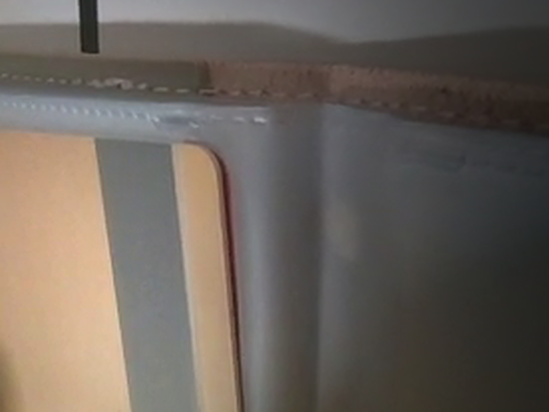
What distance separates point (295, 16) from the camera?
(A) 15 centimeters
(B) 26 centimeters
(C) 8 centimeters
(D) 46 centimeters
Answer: (C)
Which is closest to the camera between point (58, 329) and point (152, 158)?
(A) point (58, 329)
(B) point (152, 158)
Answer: (B)
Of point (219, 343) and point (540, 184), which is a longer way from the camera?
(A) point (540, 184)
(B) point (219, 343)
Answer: (B)
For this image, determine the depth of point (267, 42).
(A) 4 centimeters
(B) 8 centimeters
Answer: (B)
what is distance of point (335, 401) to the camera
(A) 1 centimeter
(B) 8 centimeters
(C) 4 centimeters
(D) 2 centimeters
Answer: (B)
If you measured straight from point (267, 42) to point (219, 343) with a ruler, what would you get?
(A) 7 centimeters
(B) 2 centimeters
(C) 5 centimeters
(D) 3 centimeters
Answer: (D)
